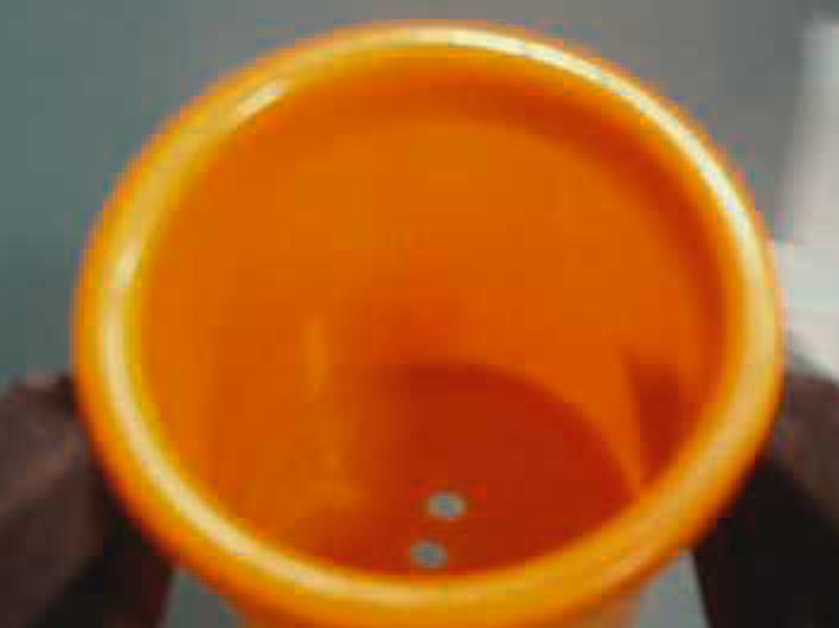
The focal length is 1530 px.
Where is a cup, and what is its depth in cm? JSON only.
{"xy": [430, 351], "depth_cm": 16.0}
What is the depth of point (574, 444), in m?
0.161
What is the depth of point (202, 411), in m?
0.140
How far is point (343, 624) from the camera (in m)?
0.105
